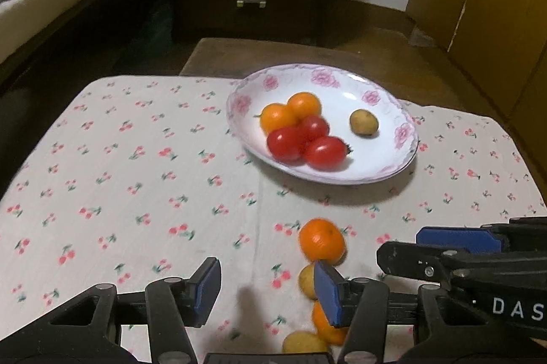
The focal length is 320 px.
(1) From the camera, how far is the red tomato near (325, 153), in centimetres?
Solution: Estimated at 26.0 cm.
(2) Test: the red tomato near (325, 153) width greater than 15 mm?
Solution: yes
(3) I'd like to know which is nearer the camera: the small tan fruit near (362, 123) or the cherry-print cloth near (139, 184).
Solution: Closer: the cherry-print cloth
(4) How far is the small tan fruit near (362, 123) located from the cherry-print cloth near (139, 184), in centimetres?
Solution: ~21.6 cm
